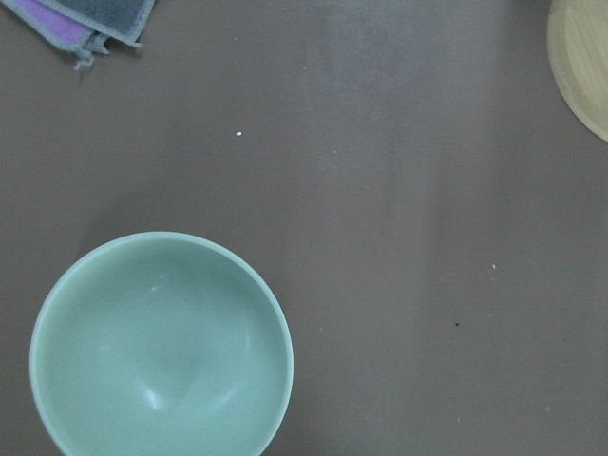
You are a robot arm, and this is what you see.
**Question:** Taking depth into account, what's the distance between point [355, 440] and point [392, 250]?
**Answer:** I get 12.3 centimetres.

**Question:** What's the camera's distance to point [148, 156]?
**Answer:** It's 28.0 centimetres away.

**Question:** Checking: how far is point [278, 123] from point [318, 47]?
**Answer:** Looks like 5.5 centimetres.

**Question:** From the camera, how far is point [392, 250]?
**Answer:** About 28.0 centimetres.

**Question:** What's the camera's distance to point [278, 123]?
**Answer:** Around 28.0 centimetres.

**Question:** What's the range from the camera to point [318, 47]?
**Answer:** It's 28.0 centimetres away.

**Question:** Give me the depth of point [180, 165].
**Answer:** I'd say 28.0 centimetres.

